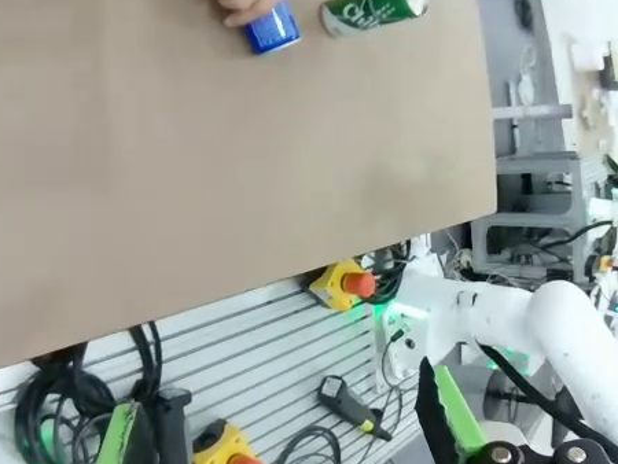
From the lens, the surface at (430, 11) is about seventy-nine centimetres away.
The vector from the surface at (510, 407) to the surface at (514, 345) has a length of three hundred thirty-nine centimetres.
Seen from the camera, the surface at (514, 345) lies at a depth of eighty-one centimetres.
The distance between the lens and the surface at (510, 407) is three hundred sixty-nine centimetres.
